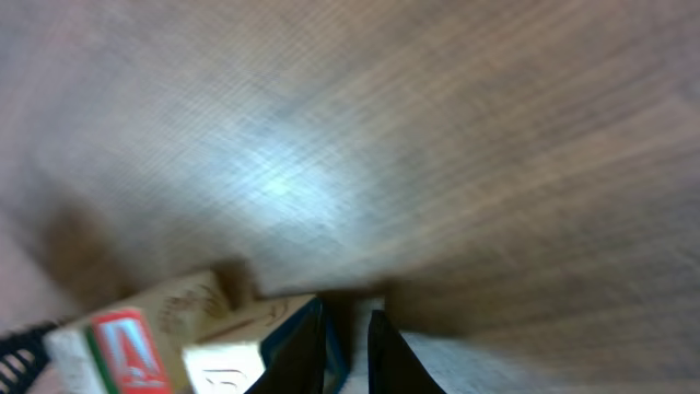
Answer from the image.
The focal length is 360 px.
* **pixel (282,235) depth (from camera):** 11.1 cm.
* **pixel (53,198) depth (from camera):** 17.3 cm.
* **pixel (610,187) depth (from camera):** 7.0 cm.
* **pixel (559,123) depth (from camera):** 7.2 cm.
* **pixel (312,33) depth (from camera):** 9.3 cm.
